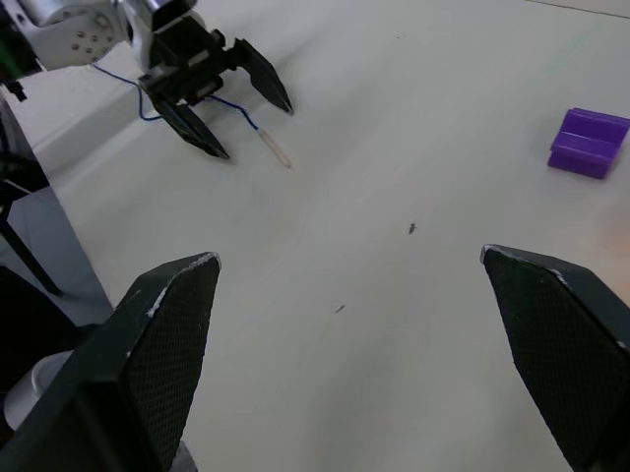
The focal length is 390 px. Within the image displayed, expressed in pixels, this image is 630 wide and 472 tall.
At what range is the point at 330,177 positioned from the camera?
0.26m

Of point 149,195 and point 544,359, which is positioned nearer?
point 544,359

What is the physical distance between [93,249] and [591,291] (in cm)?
31.3

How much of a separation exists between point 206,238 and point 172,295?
0.639ft

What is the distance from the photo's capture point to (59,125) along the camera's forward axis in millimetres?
430

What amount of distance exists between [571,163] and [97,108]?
45.0 centimetres

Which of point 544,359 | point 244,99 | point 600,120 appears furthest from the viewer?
point 244,99

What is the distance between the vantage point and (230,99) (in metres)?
0.35

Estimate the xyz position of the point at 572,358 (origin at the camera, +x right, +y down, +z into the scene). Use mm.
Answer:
(46, 22, 68)

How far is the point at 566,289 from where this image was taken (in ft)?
0.23

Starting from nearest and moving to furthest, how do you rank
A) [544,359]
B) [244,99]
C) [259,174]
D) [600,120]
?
1. [544,359]
2. [600,120]
3. [259,174]
4. [244,99]

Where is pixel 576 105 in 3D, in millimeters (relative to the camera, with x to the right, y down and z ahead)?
(160, -77, 232)

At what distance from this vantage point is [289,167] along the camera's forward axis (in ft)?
0.90

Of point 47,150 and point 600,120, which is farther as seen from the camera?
point 47,150

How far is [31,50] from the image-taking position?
313 millimetres

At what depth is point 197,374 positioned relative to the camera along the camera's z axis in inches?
3.35

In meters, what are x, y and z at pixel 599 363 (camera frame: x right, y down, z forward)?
(0.046, 0.021, 0.061)

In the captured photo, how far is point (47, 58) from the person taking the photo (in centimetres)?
32.1

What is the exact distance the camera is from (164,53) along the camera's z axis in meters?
0.29

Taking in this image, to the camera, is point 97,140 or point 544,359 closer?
point 544,359

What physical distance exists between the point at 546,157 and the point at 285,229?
0.517ft

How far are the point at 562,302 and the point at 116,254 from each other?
28.4 centimetres

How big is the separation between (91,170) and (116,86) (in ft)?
0.47
